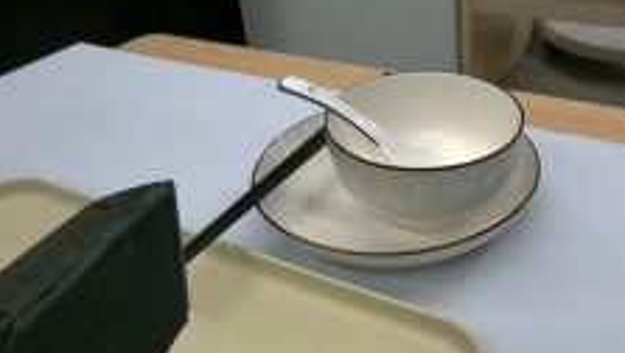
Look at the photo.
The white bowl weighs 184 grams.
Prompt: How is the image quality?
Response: Low resolution and slightly soft.

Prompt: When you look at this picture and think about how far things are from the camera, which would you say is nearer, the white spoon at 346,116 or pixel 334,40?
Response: The white spoon at 346,116.

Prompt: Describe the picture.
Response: A dark-rimmed white bowl with a spoon in it sits on a matching plate, beside a beige tray on a pale-covered table, with a dark gripper part in the foreground.

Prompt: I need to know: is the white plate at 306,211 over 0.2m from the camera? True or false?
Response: True.

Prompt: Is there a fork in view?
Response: No, no fork.

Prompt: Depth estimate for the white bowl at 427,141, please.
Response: About 0.385m.

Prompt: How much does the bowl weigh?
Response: The bowl weighs 184 grams.

